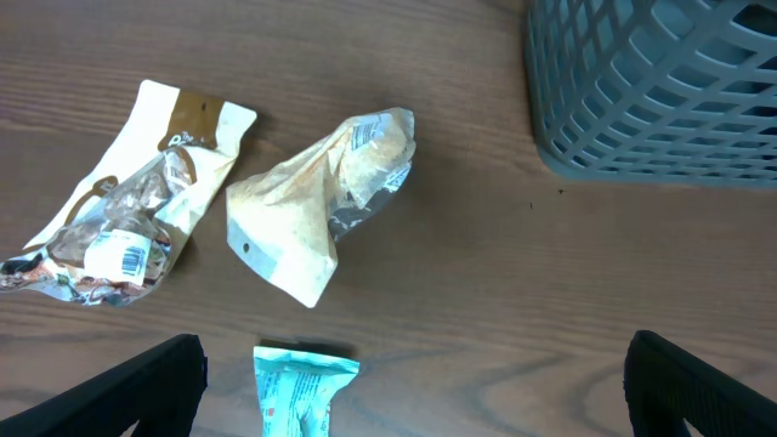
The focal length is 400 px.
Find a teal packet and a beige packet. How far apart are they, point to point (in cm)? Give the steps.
Teal packet: at (300, 376), depth ≈ 29.2 cm
Beige packet: at (98, 259), depth ≈ 29.4 cm
Difference across the image ≈ 17.6 cm
Depth difference = 29.4 - 29.2 = 0.2 cm
Distance = sqrt(difference across the image^2 + depth difference^2) = sqrt(17.6^2 + 0.2^2) = 17.6 cm
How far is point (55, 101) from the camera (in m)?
0.390
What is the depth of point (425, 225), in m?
0.384
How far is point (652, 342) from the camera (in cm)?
8.3
